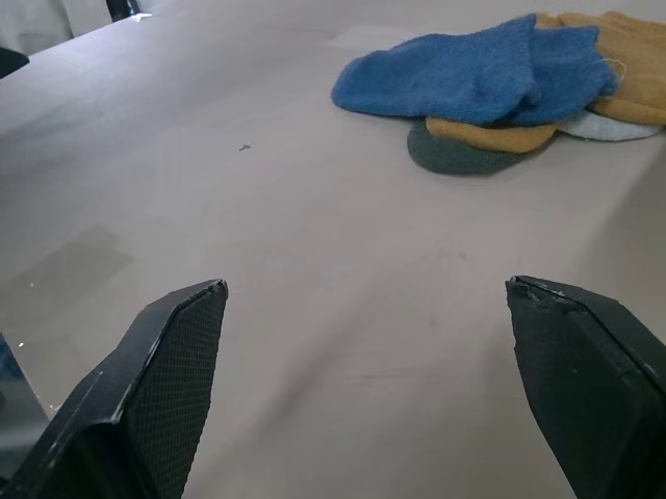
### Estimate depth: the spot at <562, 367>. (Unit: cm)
roughly 7.4 centimeters

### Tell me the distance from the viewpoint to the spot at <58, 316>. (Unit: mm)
roughly 208 millimeters

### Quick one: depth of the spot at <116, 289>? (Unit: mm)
roughly 213 millimeters

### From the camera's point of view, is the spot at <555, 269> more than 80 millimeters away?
yes

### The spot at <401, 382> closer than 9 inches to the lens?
yes

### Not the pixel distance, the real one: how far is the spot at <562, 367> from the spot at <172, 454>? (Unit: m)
roughly 0.069 meters

